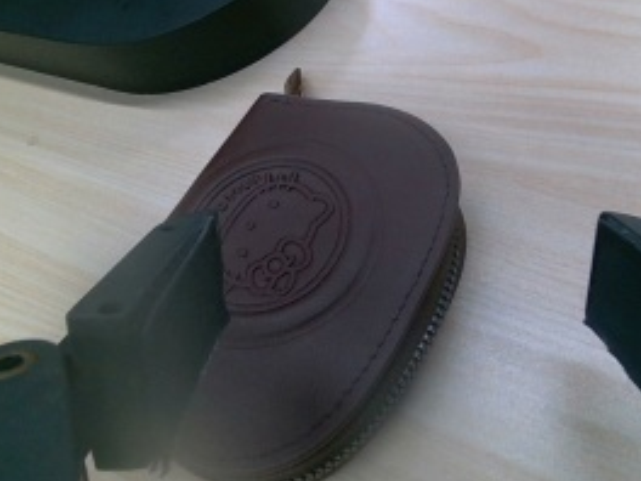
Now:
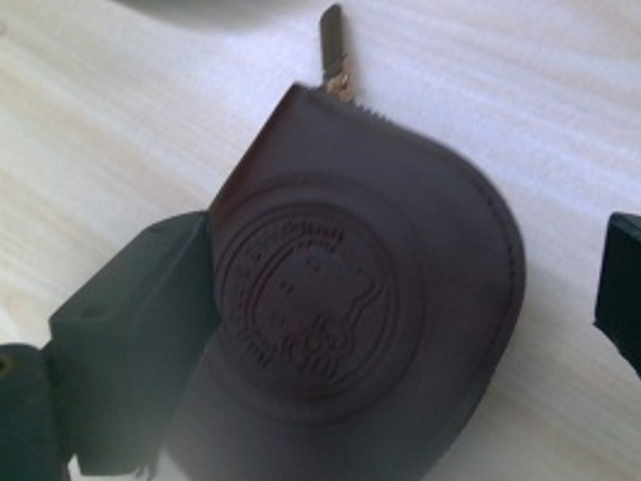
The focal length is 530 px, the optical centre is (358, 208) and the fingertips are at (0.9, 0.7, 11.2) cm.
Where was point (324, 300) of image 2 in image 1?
[283, 227]
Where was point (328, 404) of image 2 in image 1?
[289, 313]
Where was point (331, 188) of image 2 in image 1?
[290, 148]
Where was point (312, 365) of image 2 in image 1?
[273, 284]
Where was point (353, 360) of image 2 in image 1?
[311, 271]
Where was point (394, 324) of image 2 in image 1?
[349, 233]
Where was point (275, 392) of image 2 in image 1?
[240, 312]
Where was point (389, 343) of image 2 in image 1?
[345, 249]
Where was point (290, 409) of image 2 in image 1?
[253, 324]
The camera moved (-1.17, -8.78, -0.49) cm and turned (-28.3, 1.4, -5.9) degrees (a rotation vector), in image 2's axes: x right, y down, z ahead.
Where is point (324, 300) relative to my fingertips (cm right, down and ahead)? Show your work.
Same point in image 1: (283, 227)
Lens distortion: small
With the camera's turn undone = (283, 227) rotated by (28.3, -1.4, 5.9) degrees = (273, -64)
Shift in y = -64 − 300 = -364 px
Pixels from centre = -64 − 208 = -272 px
Depth = (focal length × move down − pixels from centre × move ahead) / shift = (530 × (-8.78) − (-272) × (-0.49)) / (-364) = (-4653.4 − 133.28) / (-364) = -4786.68 / (-364) = 13.2 cm
Right of the camera = (x − centre x) × depth / focal length = (324 − 358) × 13.2 / 530 = -0.8 cm
Down from the camera = (y − centre y) × depth / focal length = (300 − 208) × 13.2 / 530 = 2.3 cm
Offset = (right, down, depth) − fingertips = (-0.8, 2.3, 13.2) − (0.9, 0.7, 11.2) = (-1.7, 1.6, 2.0) cm
If I closed now, would that point be between the fingertips? no
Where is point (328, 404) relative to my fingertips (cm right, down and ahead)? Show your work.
Same point in image 1: (289, 313)
Lens distortion: small
With the camera's turn undone = (289, 313) rotated by (28.3, -1.4, 5.9) degrees = (277, 37)
Shift in y = 37 − 404 = -367 px
Pixels from centre = 37 − 208 = -171 px
Depth = (focal length × move down − pixels from centre × move ahead) / shift = (530 × (-8.78) − (-171) × (-0.49)) / (-367) = (-4653.4 − 83.79) / (-367) = -4737.19 / (-367) = 12.9 cm
Right of the camera = (x − centre x) × depth / focal length = (328 − 358) × 12.9 / 530 = -0.7 cm
Down from the camera = (y − centre y) × depth / focal length = (404 − 208) × 12.9 / 530 = 4.8 cm
Offset = (right, down, depth) − fingertips = (-0.7, 4.8, 12.9) − (0.9, 0.7, 11.2) = (-1.6, 4.1, 1.7) cm
If I closed now, would that point be between the fingertips? no
